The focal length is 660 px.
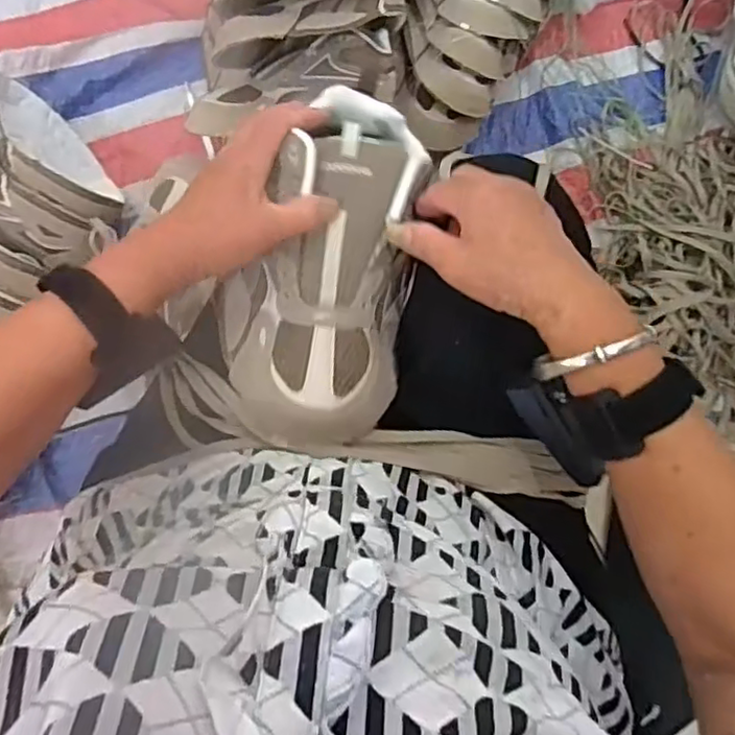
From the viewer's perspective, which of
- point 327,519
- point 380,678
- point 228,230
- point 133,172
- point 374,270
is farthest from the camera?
point 133,172

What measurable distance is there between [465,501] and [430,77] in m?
0.495

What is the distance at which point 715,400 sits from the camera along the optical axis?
2.848ft

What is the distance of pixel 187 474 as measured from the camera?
42.2 centimetres

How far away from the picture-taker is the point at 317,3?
2.018ft

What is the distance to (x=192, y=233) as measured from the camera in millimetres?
380

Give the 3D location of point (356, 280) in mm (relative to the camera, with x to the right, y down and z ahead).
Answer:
(-7, -60, 425)

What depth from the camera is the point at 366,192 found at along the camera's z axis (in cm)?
41.8

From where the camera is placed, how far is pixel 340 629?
0.270m

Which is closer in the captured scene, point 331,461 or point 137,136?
point 331,461

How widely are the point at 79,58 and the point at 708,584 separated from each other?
0.878 metres

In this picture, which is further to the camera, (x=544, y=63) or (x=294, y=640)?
(x=544, y=63)

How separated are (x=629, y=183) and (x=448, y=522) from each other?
0.619 m

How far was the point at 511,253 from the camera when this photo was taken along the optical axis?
35.8 cm

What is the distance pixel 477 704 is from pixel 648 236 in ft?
2.301

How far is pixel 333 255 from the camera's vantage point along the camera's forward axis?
0.419 meters

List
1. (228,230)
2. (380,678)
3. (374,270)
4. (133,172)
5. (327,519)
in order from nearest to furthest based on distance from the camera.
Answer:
(380,678), (327,519), (228,230), (374,270), (133,172)

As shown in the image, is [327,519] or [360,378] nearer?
[327,519]

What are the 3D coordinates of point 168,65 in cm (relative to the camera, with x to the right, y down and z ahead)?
(-27.1, -41.1, 82.6)

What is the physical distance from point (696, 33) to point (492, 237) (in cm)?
74.9

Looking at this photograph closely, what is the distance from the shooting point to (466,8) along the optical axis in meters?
0.688

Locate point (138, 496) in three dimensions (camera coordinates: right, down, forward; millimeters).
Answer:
(-137, 70, 420)

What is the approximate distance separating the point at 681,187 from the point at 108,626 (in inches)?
32.34
